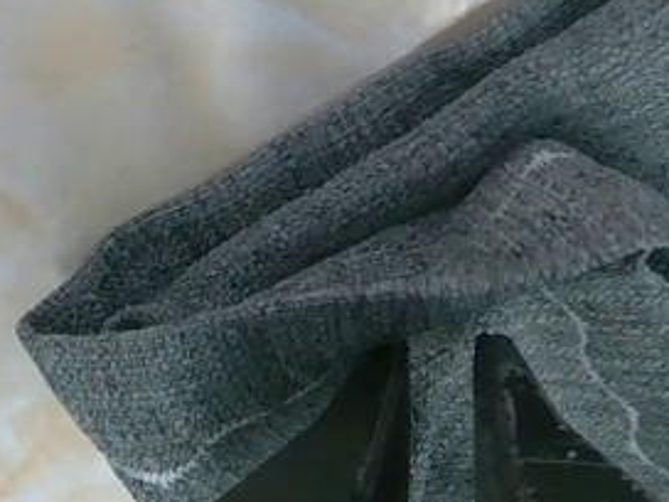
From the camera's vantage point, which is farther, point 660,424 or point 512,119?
point 660,424

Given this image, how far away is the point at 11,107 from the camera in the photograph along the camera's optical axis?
0.463 feet

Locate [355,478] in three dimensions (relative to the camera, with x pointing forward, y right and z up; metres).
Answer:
(0.095, 0.002, -0.020)

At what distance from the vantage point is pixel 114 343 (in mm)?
146

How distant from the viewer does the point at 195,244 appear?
0.153 meters

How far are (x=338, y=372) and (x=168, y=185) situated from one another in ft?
0.115

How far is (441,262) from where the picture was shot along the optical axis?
147 millimetres

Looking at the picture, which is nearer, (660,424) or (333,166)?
(333,166)

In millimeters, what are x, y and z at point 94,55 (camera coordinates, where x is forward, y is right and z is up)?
(141, -31, 25)

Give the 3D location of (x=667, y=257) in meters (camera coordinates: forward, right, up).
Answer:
(0.156, 0.050, -0.001)

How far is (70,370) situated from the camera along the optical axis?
0.483 ft

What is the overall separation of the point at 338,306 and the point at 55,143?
4.3cm

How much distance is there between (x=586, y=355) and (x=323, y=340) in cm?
4.9

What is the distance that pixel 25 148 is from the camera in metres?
0.144

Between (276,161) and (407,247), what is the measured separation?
2.2 centimetres

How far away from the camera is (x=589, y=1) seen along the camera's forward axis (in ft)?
0.505

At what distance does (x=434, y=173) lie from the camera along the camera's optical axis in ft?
0.506

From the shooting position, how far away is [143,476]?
0.156 m

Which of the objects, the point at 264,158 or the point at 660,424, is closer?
the point at 264,158

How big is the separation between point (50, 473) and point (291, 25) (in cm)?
7.5

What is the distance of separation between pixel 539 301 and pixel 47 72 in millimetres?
79
